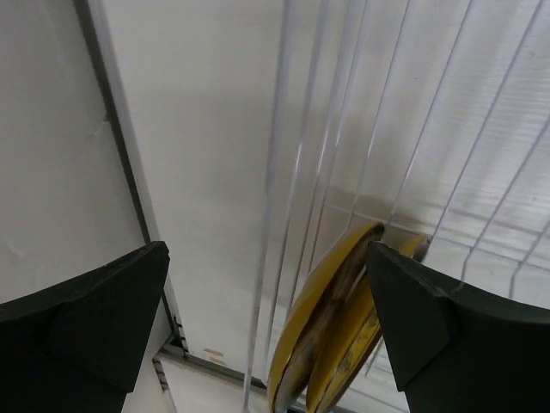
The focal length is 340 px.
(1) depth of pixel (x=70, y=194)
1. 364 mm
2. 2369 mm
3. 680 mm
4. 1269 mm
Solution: 1.
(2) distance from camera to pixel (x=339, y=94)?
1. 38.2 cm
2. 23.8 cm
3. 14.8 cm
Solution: 2.
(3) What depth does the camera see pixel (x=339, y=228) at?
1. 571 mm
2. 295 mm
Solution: 2.
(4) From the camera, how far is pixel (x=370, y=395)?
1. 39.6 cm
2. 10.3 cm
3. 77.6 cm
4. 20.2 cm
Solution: 1.
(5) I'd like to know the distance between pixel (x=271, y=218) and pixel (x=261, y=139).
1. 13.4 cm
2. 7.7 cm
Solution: 2.
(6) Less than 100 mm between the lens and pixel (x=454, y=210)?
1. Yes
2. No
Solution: 2.
